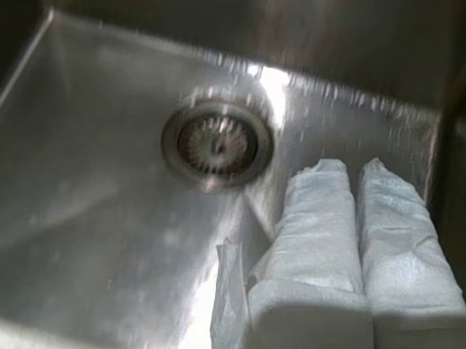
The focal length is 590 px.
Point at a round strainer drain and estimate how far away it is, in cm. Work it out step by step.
Location: (219, 140)
Endpoints: (168, 160), (268, 127)
Span in pixels = √((268 - 168)² + (160 - 127)²) = 105 px
Real span ≈ 11.3 cm
Distance = focal length · real span / span in pixels = 590 · 11.3 / 105 = 63.5 cm
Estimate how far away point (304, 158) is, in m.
0.63
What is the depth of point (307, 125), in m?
0.65
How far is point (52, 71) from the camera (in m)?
0.64
